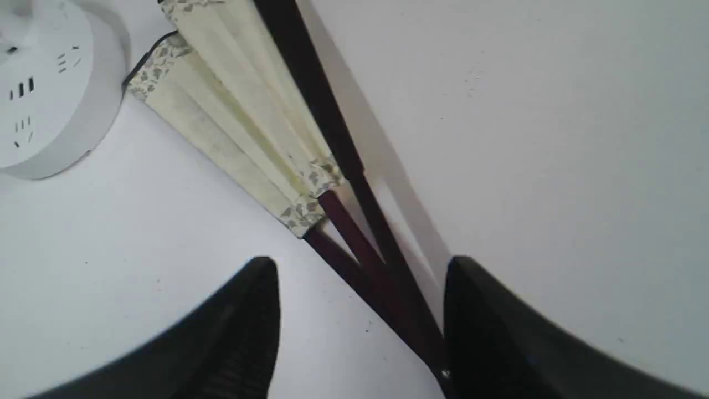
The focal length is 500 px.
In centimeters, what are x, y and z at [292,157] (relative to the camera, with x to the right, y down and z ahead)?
(-4.0, -0.9, 29.6)

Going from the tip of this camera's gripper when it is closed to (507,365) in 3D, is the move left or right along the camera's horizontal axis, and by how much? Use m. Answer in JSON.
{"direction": "right", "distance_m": 0.022}

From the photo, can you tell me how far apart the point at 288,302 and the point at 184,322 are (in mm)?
219

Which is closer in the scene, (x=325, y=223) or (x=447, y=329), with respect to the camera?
(x=447, y=329)

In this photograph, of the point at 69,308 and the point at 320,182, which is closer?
the point at 320,182

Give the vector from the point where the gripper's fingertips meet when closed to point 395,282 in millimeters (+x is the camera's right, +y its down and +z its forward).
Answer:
(17, 26, 133)

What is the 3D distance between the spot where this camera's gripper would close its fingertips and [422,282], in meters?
0.158

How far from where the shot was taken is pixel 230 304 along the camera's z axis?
3.59 inches

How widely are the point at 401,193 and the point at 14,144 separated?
0.289 metres

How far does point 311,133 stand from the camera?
30.1 cm

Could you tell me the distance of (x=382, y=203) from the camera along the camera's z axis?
0.291 metres

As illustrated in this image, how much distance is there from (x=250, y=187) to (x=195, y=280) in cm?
6.9

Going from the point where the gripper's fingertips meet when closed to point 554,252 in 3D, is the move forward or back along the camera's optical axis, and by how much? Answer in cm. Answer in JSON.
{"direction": "forward", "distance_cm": 13.3}

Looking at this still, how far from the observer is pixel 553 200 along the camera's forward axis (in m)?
0.262

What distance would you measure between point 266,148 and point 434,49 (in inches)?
4.90

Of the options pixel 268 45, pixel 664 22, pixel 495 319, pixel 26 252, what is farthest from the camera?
pixel 26 252

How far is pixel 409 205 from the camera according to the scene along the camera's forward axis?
287 millimetres

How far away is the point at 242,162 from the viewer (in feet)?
1.096

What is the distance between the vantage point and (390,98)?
313 millimetres

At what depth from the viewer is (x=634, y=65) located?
0.884ft

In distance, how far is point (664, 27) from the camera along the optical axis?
0.270 m

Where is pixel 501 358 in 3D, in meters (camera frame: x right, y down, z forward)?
(0.022, 0.029, 0.079)

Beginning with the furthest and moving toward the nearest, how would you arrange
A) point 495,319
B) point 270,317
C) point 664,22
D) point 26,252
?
point 26,252, point 664,22, point 270,317, point 495,319

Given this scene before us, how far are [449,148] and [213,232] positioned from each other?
16.1cm

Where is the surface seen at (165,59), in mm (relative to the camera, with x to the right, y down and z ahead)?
(-146, -85, 381)

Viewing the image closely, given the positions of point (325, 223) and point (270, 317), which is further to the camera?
point (325, 223)

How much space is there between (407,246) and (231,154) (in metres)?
0.138
